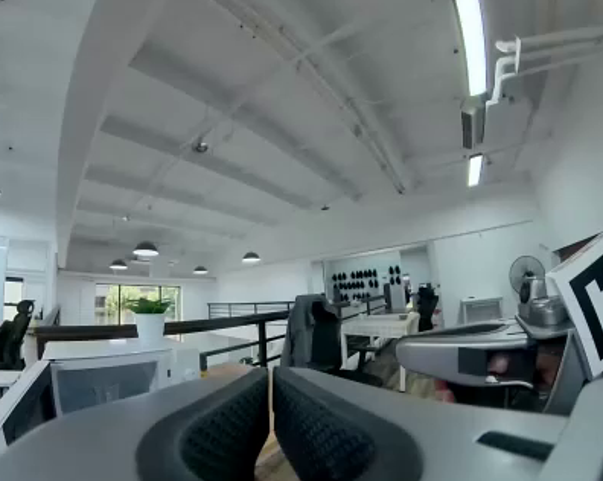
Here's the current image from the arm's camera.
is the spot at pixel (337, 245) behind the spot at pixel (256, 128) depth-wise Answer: yes
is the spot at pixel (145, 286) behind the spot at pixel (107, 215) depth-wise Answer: yes
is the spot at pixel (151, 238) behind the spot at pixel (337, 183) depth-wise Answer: yes
